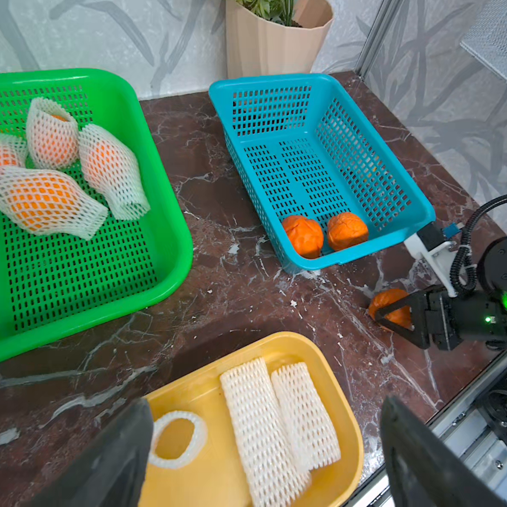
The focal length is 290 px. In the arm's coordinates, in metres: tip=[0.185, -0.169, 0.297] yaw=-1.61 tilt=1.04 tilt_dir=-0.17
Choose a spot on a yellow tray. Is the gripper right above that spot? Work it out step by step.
Yellow tray: pixel (211, 482)
Where the gripper would land: (211, 432)
Gap right in the image: about 0.004 m
Gap up in the image: about -0.044 m
Image right, in the arm's axes = (cos(yaw), sin(yaw)) = (cos(-1.61), sin(-1.61)) = (-0.039, -0.999)
Image up, in the arm's axes = (-sin(yaw), cos(yaw)) = (0.999, -0.039)
Move = gap right * image right + gap up * image up = 0.004 * (-0.039, -0.999) + (-0.044) * (0.999, -0.039) = (-0.044, -0.002) m
Target = tip + move = (0.185, -0.169) + (-0.044, -0.002) = (0.141, -0.171) m
Distance to move = sqrt((-0.044)^2 + (-0.002)^2) = 0.044 m
Lined up (within 0.02 m)? 0.044 >= 0.02, so no
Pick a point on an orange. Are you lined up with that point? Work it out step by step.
Orange: pixel (304, 231)
Where the gripper would land: (211, 432)
Gap right in the image: about 0.106 m
Gap up in the image: about 0.232 m
Image right, in the arm's axes = (cos(yaw), sin(yaw)) = (cos(-1.61), sin(-1.61)) = (-0.039, -0.999)
Image up, in the arm's axes = (-sin(yaw), cos(yaw)) = (0.999, -0.039)
Move = gap right * image right + gap up * image up = 0.106 * (-0.039, -0.999) + 0.232 * (0.999, -0.039) = (0.228, -0.115) m
Target = tip + move = (0.185, -0.169) + (0.228, -0.115) = (0.413, -0.284) m
Distance to move = sqrt(0.228^2 + (-0.115)^2) = 0.255 m
Lined up (within 0.02 m)? 0.255 >= 0.02, so no
